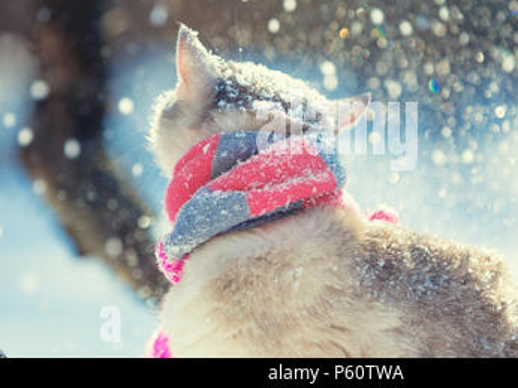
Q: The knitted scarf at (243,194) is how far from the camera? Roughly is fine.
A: It's 38 centimetres away.
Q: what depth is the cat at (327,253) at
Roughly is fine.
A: I'd say 38 centimetres.
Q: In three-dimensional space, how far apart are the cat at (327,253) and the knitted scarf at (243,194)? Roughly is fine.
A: Approximately 6 centimetres.
